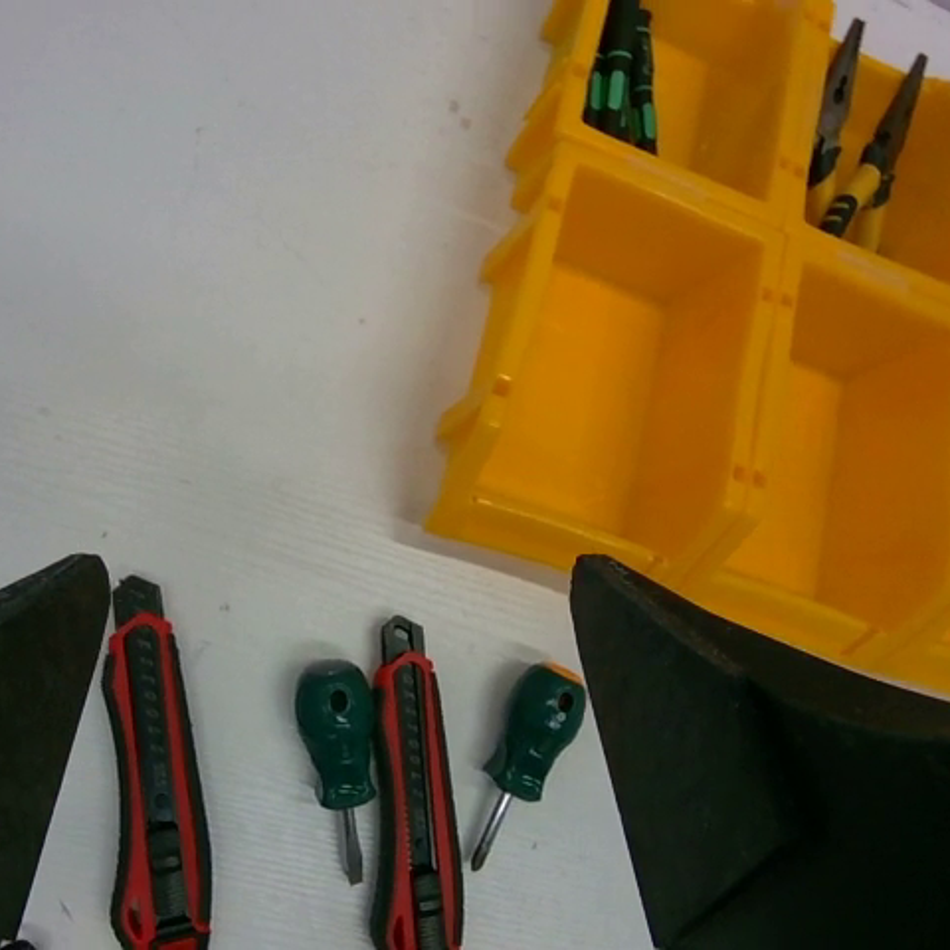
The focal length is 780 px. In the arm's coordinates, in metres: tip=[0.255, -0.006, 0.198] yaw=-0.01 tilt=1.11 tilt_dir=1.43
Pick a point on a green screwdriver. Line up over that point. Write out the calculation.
Green screwdriver: at (333, 691)
Spot straight below the gripper: (243, 615)
Error right in the image ≈ 0.035 m
Error up in the image ≈ -0.032 m
Image right, in the arm's axes = (cos(yaw), sin(yaw)) = (cos(-0.01), sin(-0.01)) = (1.000, -0.010)
Image up, in the arm's axes = (-sin(yaw), cos(yaw)) = (0.010, 1.000)
Move = error right · image right + error up · image up = 0.035 · (1.000, -0.010) + (-0.032) · (0.010, 1.000) = (0.035, -0.032) m
Target = tip + move = (0.255, -0.006) + (0.035, -0.032) = (0.290, -0.038) m
Length of the move = √(0.035² + (-0.032)²) = 0.047 m
Lined up to begin with (within 0.02 m)? 0.047 ≥ 0.02, so no
